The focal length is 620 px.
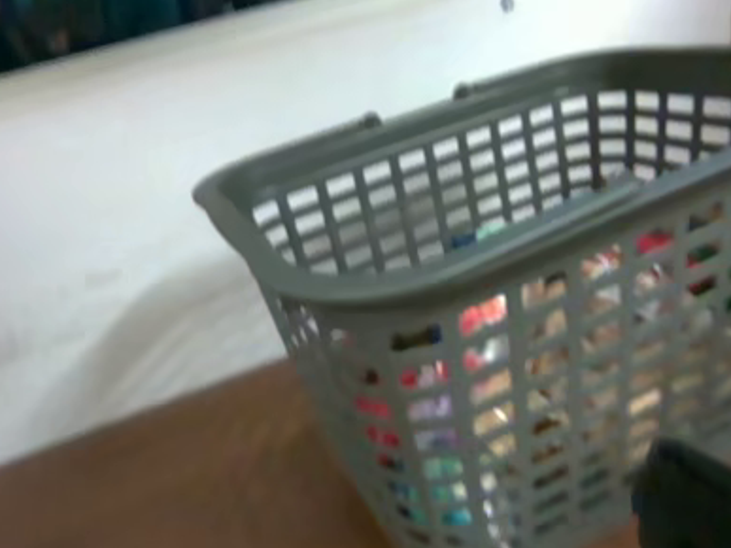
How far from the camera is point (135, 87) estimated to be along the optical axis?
58.4 centimetres

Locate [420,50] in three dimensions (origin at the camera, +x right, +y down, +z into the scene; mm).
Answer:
(60, -249, 680)

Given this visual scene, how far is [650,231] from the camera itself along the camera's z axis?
12.54 inches

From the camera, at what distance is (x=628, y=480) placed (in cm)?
42.9

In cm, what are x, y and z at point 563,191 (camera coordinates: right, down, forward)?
(19.9, -8.3, 62.9)

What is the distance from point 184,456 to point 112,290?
0.191 m

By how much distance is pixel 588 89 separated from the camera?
1.975 ft

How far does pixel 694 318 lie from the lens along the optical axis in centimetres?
37.8

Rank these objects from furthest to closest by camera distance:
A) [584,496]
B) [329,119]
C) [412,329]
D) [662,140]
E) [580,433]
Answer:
[329,119]
[662,140]
[584,496]
[580,433]
[412,329]

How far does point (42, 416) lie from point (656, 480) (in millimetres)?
707

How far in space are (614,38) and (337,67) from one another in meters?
0.367

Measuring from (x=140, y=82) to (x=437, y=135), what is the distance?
292mm

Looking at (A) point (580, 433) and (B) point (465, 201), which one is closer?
(A) point (580, 433)

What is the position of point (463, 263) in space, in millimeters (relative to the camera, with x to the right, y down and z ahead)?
(40, -4, 258)

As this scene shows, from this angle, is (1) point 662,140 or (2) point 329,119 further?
(2) point 329,119

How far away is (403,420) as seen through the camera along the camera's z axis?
0.320m

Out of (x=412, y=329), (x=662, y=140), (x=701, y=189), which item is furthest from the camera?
(x=662, y=140)

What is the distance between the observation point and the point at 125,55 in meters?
0.573

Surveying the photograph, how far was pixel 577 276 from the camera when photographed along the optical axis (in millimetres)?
311

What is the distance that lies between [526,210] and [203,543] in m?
0.429

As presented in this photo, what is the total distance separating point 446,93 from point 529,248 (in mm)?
479

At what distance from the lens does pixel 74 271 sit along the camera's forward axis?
0.621 metres

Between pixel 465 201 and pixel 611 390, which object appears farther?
pixel 465 201
